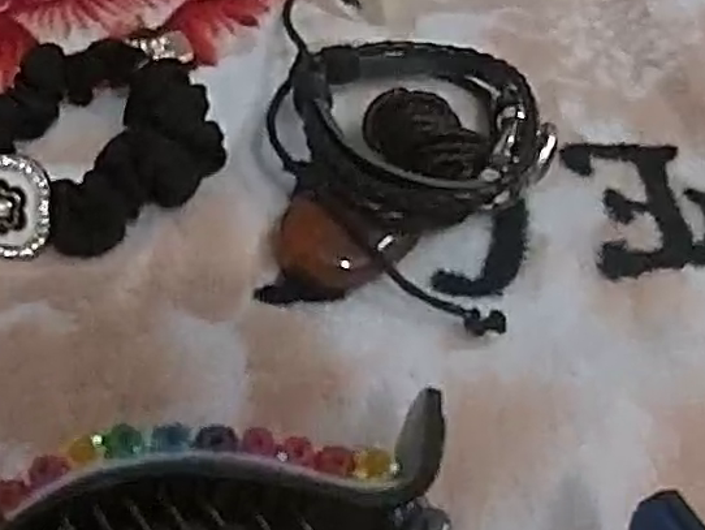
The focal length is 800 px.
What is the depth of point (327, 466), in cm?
10.9
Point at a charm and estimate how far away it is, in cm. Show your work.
Pixel: (4, 192)
Edge pixels: (6, 154), (6, 258)
Span in pixels = 258 - 154 = 104 px
True span: about 2.3 cm
Depth = focal length * true span / span in pixels = 800 * 2.3 / 104 = 17.7 cm
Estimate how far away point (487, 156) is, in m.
0.173
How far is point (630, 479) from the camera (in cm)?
13.2
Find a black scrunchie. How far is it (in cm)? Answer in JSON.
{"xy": [171, 145], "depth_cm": 17.4}
